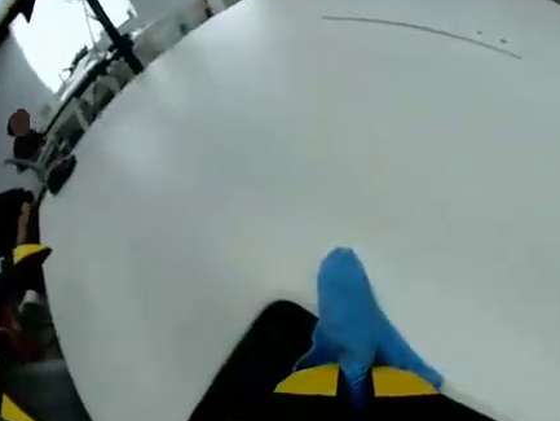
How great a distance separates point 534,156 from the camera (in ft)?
0.453

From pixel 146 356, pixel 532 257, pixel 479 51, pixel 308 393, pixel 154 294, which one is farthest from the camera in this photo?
pixel 479 51

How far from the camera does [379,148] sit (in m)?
0.187

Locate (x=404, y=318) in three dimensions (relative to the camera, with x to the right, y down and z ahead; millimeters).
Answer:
(64, 56, 125)

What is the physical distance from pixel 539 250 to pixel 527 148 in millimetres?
90

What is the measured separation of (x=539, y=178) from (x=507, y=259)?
7.8cm

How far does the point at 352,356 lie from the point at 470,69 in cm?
28.9

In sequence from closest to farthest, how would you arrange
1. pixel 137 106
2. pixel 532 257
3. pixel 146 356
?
pixel 532 257 → pixel 146 356 → pixel 137 106

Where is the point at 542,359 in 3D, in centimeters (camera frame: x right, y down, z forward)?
(13.9, 7.9, 7.9)

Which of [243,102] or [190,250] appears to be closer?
[190,250]

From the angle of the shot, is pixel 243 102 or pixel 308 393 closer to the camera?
pixel 308 393

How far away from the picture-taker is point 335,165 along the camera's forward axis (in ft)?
0.630

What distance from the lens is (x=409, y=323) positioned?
0.401 feet

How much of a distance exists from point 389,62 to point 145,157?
29.5 cm

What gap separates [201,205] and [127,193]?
130 mm

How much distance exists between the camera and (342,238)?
0.529 ft

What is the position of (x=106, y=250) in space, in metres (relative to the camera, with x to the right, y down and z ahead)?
(-0.190, 0.035, 0.250)

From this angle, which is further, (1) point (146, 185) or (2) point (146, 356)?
(1) point (146, 185)

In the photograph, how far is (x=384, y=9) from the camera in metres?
0.336

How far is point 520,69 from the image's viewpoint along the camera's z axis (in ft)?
0.618

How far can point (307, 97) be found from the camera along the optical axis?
24.7 centimetres

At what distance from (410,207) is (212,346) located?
153mm

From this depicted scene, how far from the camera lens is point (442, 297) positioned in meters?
0.122
